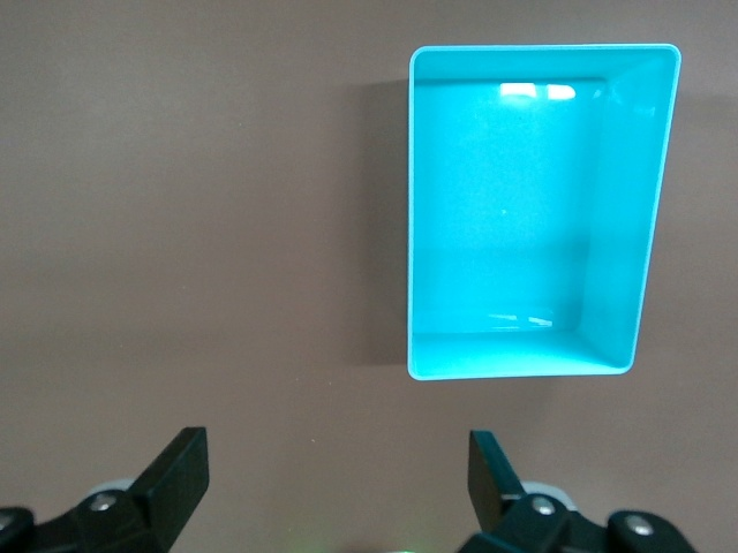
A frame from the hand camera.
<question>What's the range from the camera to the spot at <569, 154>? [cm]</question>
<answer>From where the picture was taken, the spot at <569, 154> is about 50.8 cm away.</answer>
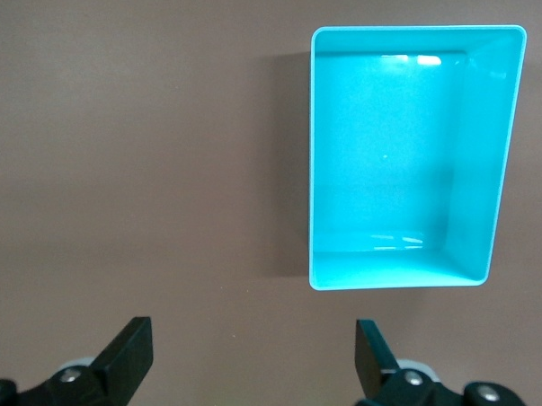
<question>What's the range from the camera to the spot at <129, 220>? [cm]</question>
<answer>From where the picture was taken, the spot at <129, 220> is about 53.7 cm away.</answer>
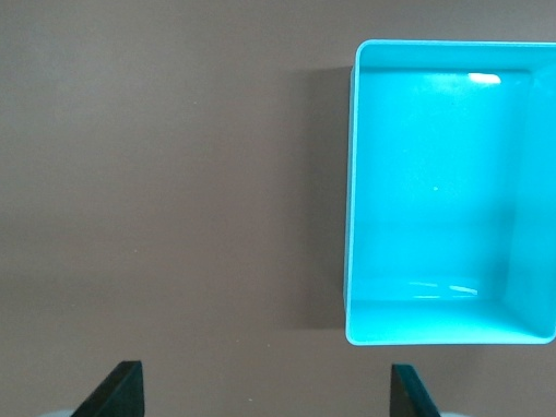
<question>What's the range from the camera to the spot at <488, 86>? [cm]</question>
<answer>From where the picture was taken, the spot at <488, 86> is about 50.1 cm away.</answer>
